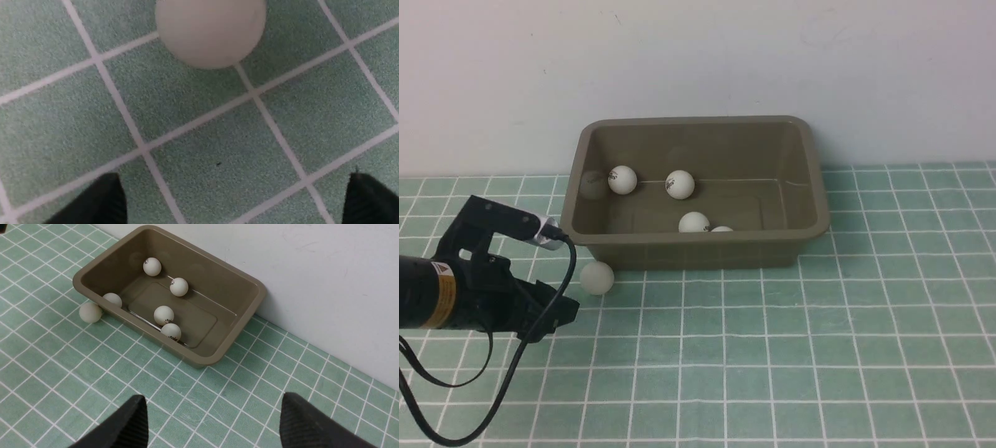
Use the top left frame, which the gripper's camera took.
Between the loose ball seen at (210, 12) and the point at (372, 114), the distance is 8.3 centimetres.
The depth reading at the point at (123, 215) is 11.6 centimetres.
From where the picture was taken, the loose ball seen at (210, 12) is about 15.5 centimetres away.
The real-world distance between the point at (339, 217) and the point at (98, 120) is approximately 9.7 centimetres.
